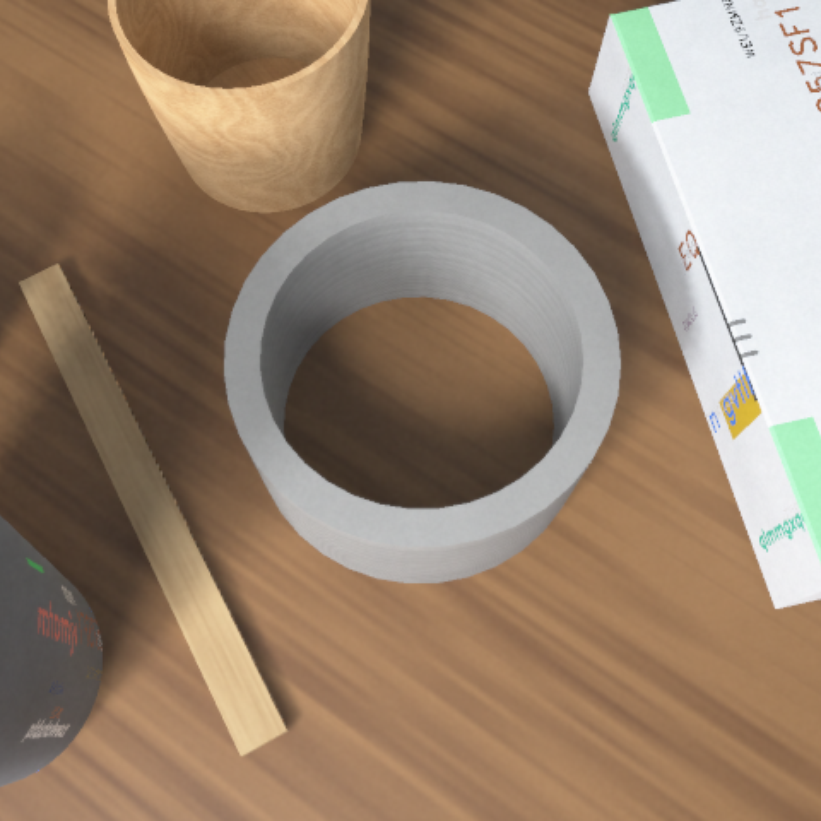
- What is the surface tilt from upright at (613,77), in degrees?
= 0
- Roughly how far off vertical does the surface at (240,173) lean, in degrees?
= 5
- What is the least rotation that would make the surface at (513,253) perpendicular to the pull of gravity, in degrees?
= 90
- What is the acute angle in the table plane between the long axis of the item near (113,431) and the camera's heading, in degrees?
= 30
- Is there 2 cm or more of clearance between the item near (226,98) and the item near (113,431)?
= yep
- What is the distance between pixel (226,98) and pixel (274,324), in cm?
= 6
